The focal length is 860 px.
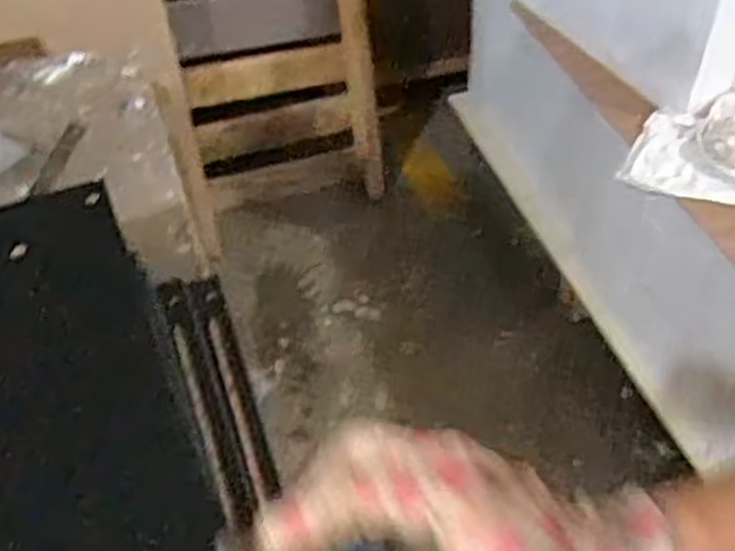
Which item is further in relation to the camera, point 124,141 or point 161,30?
point 161,30

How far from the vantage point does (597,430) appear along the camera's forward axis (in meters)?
1.623

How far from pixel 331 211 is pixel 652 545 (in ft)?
5.540

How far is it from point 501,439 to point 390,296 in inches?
15.06

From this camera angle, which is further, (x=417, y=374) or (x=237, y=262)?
(x=237, y=262)

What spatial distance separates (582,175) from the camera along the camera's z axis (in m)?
1.676

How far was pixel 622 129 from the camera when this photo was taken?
1.390 m

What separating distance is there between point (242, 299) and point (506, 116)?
2.338ft

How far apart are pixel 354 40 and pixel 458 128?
33.4 centimetres

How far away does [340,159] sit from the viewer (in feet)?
6.540

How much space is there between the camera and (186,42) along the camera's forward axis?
175.7 centimetres

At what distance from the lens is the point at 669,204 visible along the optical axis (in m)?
1.271

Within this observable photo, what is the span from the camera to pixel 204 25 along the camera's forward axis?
1751 millimetres

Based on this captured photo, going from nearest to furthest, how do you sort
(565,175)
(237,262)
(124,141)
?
(124,141) < (565,175) < (237,262)

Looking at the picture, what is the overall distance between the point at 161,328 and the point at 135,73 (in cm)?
33.3

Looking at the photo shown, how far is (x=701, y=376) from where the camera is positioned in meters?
1.327

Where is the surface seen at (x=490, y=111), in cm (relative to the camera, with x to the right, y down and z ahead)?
(24.8, -32.7, 167.7)

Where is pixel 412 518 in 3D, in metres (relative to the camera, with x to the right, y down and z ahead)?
(0.019, 0.093, 0.340)

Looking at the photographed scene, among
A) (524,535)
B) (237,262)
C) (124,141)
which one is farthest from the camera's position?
(237,262)

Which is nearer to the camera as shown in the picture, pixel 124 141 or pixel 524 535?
pixel 524 535

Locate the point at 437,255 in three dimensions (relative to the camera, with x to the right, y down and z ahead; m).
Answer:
(0.168, -0.047, 2.004)

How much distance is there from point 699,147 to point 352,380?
2.595 feet

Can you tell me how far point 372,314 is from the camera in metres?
1.778
